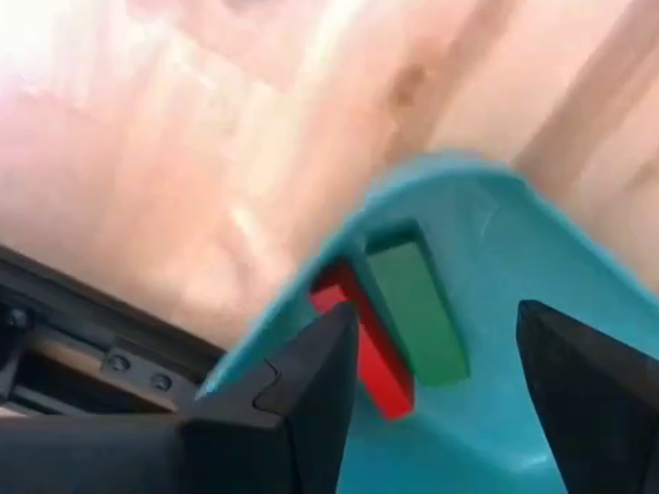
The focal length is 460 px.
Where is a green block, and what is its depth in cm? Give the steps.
Location: (402, 269)
Opposite edges: (393, 324), (444, 303)
Size in the image = sqrt((444 - 393)^2 + (324 - 303)^2) = 55 px
Actual size: about 2.6 cm
Depth = focal length * actual size / size in the image = 460 * 2.6 / 55 = 21.7 cm
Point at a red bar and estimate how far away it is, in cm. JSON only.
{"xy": [382, 371], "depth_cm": 20.7}
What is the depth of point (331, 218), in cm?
20.3
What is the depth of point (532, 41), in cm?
17.1
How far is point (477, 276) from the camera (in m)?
0.214
